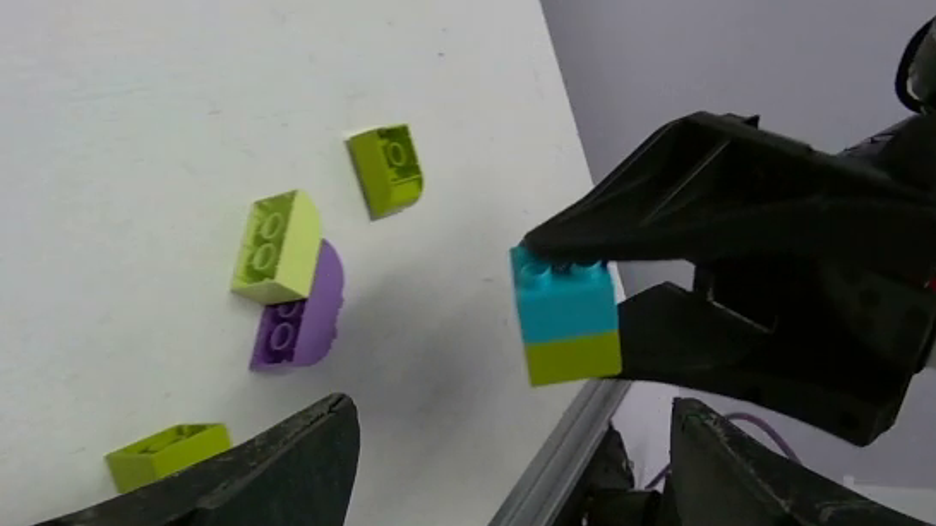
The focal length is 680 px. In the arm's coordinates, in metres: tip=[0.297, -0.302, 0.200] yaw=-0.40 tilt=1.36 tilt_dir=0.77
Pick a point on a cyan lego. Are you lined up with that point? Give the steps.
Cyan lego: pixel (570, 302)
Spot straight below the gripper: (71, 440)
Offset right in the image ≈ 0.059 m
Offset up in the image ≈ 0.043 m
Image right, in the arm's axes = (cos(yaw), sin(yaw)) = (cos(-0.40), sin(-0.40)) = (0.921, -0.389)
Image up, in the arm's axes = (-sin(yaw), cos(yaw)) = (0.389, 0.921)
Move = offset right × image right + offset up × image up = 0.059 × (0.921, -0.389) + 0.043 × (0.389, 0.921) = (0.071, 0.017) m
Goal = tip + move = (0.297, -0.302) + (0.071, 0.017) = (0.368, -0.285) m
Length of the move = √(0.071² + 0.017²) = 0.073 m
Lined up (within 0.02 m)? 0.073 ≥ 0.02, so no
